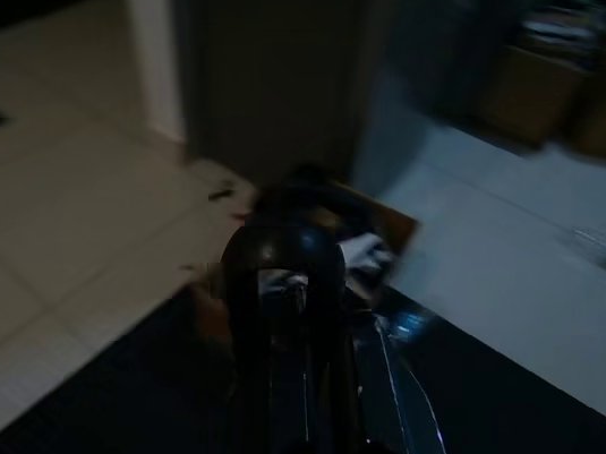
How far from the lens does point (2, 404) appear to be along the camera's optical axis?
0.772 metres

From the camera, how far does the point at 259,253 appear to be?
3.67 inches

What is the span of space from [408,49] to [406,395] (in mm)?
935

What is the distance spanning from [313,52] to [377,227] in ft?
1.172

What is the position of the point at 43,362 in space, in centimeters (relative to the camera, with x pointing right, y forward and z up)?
(-48.3, 82.6, -25.3)

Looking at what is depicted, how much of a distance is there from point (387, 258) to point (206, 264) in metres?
0.396

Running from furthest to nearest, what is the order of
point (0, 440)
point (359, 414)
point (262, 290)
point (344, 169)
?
point (344, 169)
point (0, 440)
point (262, 290)
point (359, 414)

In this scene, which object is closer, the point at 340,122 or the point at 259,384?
the point at 259,384

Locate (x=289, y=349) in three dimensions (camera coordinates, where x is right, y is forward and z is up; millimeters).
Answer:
(-2, 78, -21)

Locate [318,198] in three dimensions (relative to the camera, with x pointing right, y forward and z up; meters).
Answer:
(0.029, 0.855, 0.052)

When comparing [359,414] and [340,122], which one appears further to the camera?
[340,122]

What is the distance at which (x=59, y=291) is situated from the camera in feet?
3.047

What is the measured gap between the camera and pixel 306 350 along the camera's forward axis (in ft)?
0.258

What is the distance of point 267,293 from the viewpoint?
0.090m

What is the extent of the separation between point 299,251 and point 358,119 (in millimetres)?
841

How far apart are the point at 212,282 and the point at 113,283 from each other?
281mm

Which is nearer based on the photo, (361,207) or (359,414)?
(359,414)

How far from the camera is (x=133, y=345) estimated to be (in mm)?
857

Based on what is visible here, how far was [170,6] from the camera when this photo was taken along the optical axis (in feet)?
3.181

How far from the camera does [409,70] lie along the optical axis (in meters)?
0.964

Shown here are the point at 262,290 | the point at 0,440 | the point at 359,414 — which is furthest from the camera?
the point at 0,440

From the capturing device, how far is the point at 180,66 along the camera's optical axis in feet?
3.494

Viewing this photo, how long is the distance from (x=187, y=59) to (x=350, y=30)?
0.424 metres
